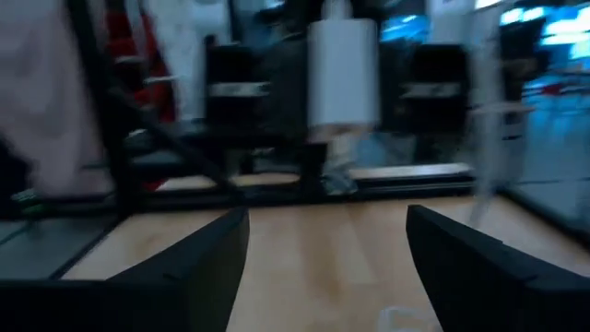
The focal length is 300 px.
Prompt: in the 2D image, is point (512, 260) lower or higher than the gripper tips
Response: Lower

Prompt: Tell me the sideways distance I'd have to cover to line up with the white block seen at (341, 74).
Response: Right 10 mm

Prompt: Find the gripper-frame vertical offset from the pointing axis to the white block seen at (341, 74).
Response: Up 47 mm

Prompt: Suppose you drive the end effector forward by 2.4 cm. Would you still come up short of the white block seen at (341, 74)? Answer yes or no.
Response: Yes

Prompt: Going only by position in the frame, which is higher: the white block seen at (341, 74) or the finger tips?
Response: The white block seen at (341, 74)

